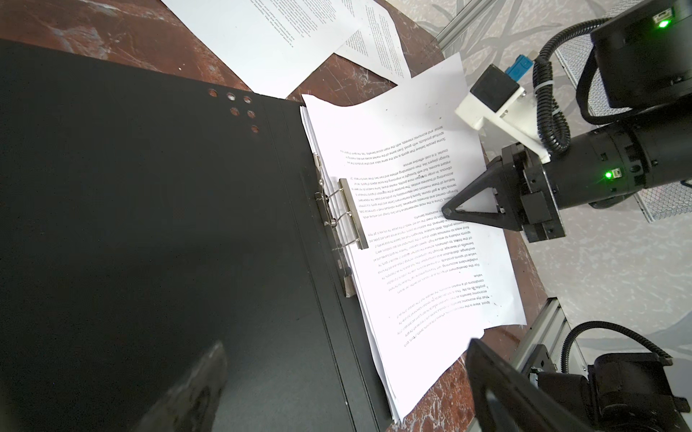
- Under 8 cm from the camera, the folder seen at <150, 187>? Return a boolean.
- false
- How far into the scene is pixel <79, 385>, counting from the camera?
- 11.7 cm
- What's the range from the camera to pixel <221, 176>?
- 19.1 cm
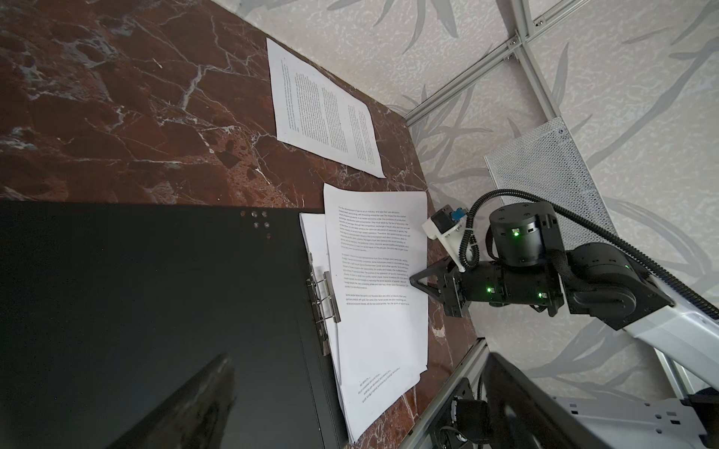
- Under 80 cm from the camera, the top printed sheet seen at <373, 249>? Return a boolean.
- true
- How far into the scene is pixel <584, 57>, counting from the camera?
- 63.0 cm
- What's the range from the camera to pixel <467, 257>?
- 37.8 cm
